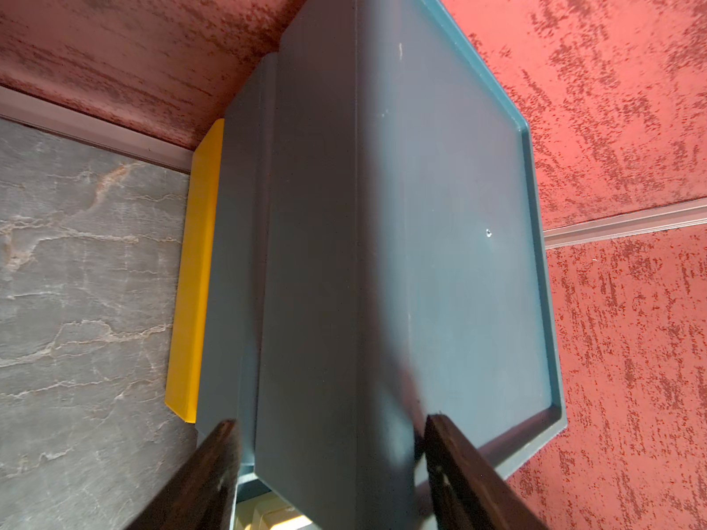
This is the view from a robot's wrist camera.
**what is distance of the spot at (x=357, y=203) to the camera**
It's about 9.8 cm away.

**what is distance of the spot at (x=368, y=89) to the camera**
It's about 10.4 cm away.

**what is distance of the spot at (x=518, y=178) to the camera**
It's about 21.0 cm away.

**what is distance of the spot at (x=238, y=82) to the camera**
It's about 21.4 cm away.

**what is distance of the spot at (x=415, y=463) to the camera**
It's about 8.8 cm away.

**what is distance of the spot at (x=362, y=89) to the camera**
It's about 10.5 cm away.

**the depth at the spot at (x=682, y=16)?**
18.9 cm, roughly.

